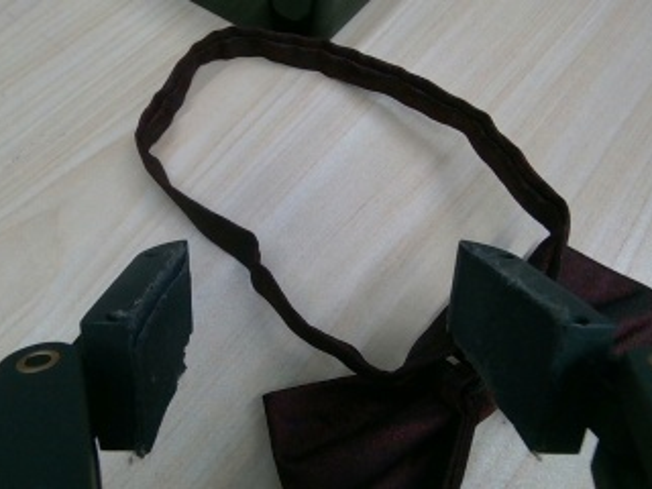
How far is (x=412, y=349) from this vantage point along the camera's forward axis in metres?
0.144

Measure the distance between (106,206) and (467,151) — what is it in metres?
0.140

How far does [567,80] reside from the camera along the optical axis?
0.193 m

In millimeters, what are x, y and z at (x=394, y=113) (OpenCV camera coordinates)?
(27, -53, 183)

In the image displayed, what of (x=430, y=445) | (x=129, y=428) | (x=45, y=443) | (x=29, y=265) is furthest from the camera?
(x=29, y=265)

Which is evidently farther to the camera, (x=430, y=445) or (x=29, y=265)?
(x=29, y=265)

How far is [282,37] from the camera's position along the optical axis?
0.615ft

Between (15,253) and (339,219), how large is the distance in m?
0.119

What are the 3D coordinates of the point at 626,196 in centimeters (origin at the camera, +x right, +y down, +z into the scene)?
(10.9, -1.7, 17.1)

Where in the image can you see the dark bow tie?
[382,428]

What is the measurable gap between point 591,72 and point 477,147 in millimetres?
67

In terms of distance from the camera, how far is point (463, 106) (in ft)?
0.572

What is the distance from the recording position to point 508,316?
0.268 feet

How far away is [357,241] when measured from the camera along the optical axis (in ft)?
0.522

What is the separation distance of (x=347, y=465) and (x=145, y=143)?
0.136m

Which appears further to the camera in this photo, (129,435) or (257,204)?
(257,204)

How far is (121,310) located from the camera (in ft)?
0.226

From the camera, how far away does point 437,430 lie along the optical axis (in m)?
0.129
